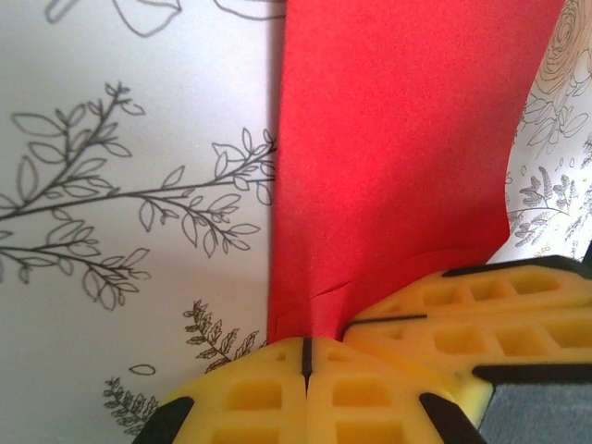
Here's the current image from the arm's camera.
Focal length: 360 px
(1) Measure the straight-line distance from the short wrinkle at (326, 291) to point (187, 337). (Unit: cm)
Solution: Roughly 3.5 centimetres.
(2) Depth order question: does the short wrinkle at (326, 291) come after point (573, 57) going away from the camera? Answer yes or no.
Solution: No.
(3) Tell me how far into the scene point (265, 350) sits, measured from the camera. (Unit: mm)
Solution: Roughly 82 millimetres.
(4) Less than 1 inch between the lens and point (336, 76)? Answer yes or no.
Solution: No.
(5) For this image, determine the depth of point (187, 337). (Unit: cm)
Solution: Roughly 7.2 centimetres.
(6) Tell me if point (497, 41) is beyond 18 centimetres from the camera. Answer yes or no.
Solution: No.
